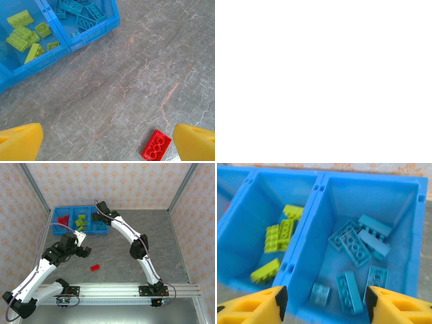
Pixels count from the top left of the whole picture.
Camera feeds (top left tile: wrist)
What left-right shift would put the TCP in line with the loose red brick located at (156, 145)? For the loose red brick located at (156, 145): 10.1 centimeters to the right.
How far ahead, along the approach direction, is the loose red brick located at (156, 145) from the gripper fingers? 11.5 centimeters ahead.
